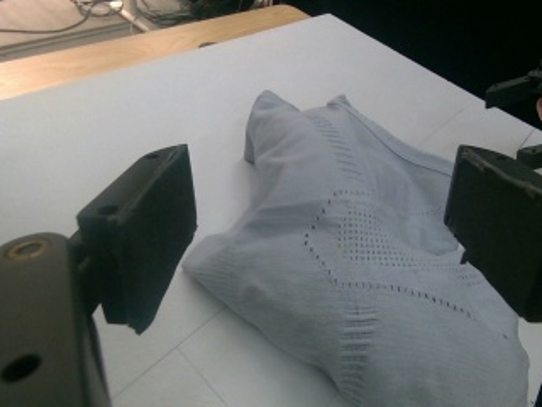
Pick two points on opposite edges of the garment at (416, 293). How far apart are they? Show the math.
Physical size ≈ 19.5 cm
Opposite edges: (254, 193), (527, 361)
Size in pixels = sqrt((527 - 254)^2 + (361 - 193)^2) = 321 px
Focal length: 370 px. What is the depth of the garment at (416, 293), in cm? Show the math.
Depth = focal length * physical size / size in pixels = 370 * 19.5 / 321 = 22.5 cm
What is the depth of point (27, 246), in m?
0.070
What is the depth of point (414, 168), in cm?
29.6
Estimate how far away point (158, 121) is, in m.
0.375
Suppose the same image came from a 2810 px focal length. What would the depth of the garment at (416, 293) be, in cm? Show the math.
Depth = focal length * physical size / size in pixels = 2810 * 19.5 / 321 = 170.7 cm
